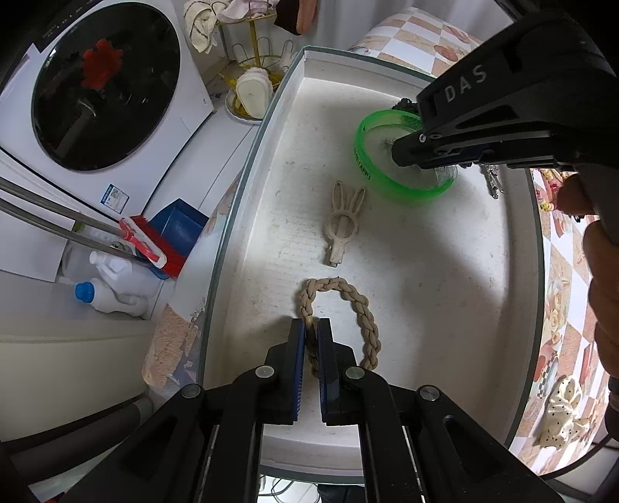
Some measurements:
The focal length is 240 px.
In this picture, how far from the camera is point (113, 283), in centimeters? approx. 49.2 centimeters
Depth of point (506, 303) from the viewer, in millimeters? approx. 138 millimeters
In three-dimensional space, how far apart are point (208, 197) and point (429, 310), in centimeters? approx. 79.0 centimeters
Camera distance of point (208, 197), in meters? approx. 0.745 meters
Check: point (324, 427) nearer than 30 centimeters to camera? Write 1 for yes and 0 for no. 1
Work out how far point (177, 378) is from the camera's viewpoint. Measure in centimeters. approx. 12.9 centimeters
